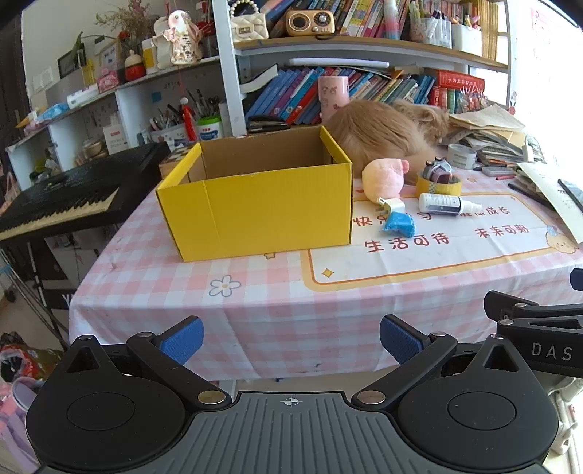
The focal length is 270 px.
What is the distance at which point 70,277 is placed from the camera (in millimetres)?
1127

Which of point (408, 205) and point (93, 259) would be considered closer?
point (408, 205)

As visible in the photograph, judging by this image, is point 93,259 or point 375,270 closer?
point 375,270

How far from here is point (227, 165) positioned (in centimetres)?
48.8

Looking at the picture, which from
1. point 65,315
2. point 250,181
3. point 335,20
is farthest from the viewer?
point 65,315

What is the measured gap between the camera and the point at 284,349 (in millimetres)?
345

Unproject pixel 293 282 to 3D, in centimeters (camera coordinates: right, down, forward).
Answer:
(0.1, 3.6, 32.0)

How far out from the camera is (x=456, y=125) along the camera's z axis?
629mm

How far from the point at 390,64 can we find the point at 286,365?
0.942 metres

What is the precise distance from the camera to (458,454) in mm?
35

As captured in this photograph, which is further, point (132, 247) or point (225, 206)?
point (132, 247)

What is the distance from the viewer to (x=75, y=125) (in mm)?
822

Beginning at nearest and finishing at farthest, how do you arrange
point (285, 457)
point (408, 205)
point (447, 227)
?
1. point (285, 457)
2. point (447, 227)
3. point (408, 205)

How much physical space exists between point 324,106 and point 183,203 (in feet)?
1.893

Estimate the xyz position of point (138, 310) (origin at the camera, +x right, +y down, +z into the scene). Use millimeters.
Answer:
(-199, 76, 305)

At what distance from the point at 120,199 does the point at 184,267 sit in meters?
0.363

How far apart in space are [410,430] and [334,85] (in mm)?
789

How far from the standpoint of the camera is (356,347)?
346mm

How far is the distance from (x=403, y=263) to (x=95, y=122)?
1329 millimetres

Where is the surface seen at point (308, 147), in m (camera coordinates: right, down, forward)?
(0.028, -0.189, 0.472)

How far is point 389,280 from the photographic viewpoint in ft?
1.007

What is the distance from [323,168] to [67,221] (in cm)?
67.9

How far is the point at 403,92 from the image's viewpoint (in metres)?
0.716
